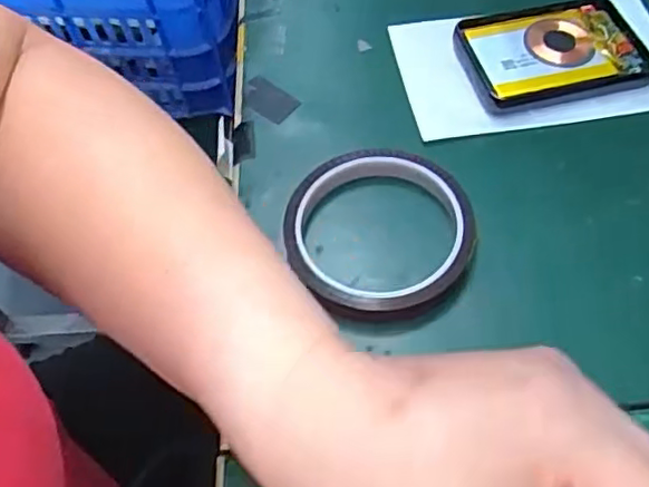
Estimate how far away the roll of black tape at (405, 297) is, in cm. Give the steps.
Opposite edges: (282, 233), (476, 233)
True size ~ 9.7 cm
Size in the image = 476 - 282 = 194 px
Focal length ~ 670 px
Depth = focal length * true size / size in the image = 670 * 9.7 / 194 = 33.5 cm
